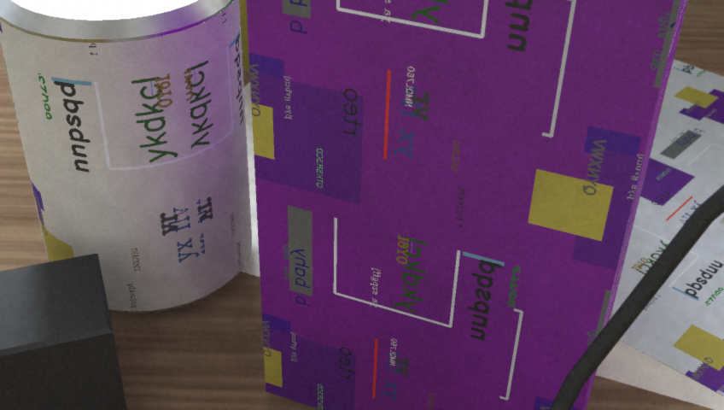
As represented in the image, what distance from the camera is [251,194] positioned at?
38.4 cm

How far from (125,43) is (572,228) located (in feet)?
0.436

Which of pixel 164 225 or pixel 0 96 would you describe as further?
pixel 0 96

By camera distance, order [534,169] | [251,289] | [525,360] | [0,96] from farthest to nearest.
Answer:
[0,96] > [251,289] > [525,360] > [534,169]

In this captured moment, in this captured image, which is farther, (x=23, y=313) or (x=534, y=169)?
(x=23, y=313)

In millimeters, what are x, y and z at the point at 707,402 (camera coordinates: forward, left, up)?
(298, -110, -63)

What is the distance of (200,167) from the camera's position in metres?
0.296

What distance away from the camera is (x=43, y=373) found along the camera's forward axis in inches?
10.44

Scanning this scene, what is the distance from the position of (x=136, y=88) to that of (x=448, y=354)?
0.384 feet

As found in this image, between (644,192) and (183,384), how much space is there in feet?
0.684

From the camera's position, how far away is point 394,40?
0.209m

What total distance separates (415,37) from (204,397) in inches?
5.70

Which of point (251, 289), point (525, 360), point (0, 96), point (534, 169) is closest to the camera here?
point (534, 169)

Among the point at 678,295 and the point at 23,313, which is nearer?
the point at 23,313

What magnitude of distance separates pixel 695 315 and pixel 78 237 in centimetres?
21.4

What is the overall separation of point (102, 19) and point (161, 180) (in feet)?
0.178

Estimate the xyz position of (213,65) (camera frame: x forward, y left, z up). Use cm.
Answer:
(28.3, 4.5, 4.2)

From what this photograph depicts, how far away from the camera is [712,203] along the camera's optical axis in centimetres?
14.7

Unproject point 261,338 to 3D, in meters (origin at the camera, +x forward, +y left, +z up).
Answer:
(0.316, 0.034, -0.045)

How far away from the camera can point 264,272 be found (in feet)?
0.874

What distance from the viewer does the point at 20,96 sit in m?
0.283

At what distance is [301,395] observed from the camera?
0.951ft

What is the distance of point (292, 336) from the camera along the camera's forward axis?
0.277 metres
